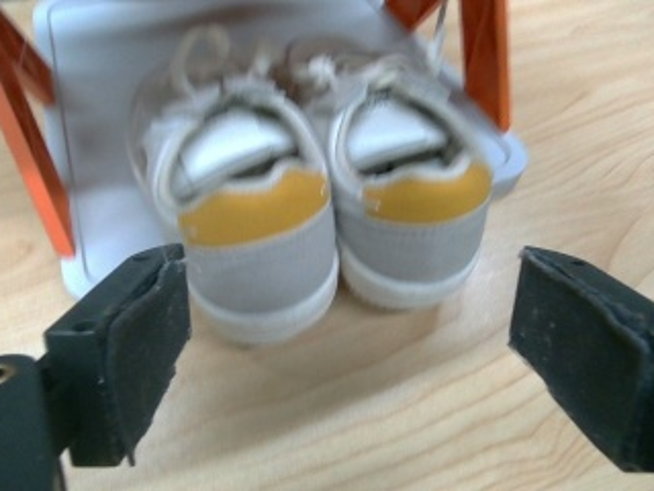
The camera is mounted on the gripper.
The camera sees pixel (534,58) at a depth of 32 cm.
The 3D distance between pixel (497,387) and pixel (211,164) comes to 14 cm.
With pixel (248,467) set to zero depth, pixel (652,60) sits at 16 cm.
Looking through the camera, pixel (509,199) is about 24 cm away.
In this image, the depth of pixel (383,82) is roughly 18 cm.
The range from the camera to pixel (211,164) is 15 cm.
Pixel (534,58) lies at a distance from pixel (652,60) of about 9 cm.
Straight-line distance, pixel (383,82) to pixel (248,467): 16 cm.
